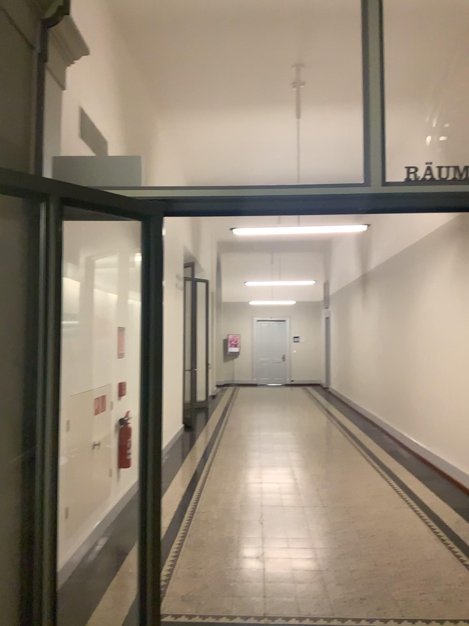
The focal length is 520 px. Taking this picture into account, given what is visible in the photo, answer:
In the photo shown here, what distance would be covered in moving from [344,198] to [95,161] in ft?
3.28

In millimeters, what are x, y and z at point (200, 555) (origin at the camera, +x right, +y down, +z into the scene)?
(-245, 1836, 3832)

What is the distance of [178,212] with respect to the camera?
76.2 inches

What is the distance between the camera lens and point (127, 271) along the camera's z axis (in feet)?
6.12

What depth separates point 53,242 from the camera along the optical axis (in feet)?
5.22

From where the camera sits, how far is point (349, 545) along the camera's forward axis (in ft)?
13.0

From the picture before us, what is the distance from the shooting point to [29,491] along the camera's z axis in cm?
185

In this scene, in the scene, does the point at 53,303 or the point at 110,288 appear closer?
the point at 53,303

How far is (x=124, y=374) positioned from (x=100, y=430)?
0.25m

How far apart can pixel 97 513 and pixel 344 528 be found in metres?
3.15

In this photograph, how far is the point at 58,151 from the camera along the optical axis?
95.6 inches

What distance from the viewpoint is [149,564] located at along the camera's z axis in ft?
5.80

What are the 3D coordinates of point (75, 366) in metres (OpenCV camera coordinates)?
(-0.50, 0.19, 1.63)

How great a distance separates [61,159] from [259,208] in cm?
79

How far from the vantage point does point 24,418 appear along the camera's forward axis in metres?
1.85

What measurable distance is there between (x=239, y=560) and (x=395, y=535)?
1.32 meters

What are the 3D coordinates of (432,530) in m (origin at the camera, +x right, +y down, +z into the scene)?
(1.65, 1.86, 4.30)

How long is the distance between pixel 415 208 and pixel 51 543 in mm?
1709

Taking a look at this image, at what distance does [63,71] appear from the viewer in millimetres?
2336
